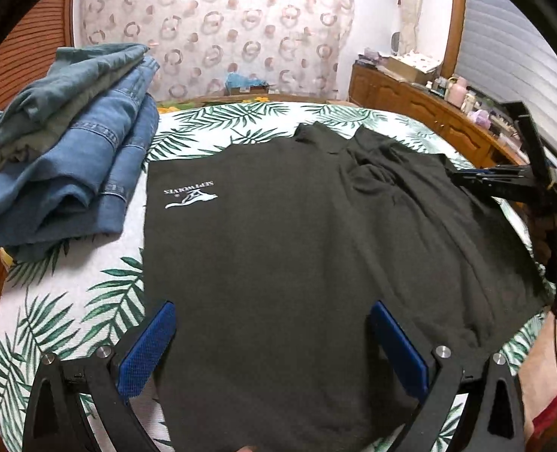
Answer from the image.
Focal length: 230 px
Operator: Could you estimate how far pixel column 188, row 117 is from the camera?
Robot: About 29.1 centimeters
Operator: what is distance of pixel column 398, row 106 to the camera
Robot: About 141.6 centimeters
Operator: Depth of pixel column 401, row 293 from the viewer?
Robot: About 12.8 centimeters
